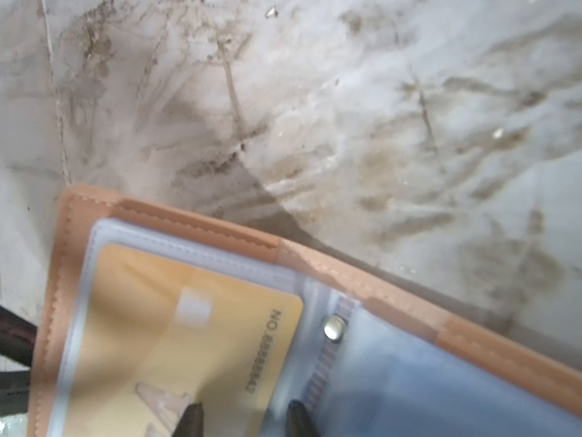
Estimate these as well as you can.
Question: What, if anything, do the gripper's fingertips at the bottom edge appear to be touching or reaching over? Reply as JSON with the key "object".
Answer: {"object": "wallet or card holder"}

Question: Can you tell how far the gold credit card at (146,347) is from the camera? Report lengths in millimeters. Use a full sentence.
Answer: The gold credit card at (146,347) appears at a camera distance of 84 mm.

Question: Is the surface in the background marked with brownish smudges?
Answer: Yes, it has brownish smudges on it.

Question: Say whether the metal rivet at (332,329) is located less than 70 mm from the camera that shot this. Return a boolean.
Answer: false

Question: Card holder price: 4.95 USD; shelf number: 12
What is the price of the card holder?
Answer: The card holder costs 4.95 USD.

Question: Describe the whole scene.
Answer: An open wallet or card holder with a tan stitched border lies on a pale, glossy surface streaked with brown marks. A gold card sits in a clear pocket on the left, next to a round metal snap, and the right side looks bluish. Dark gripper tips poke in at the bottom edge.

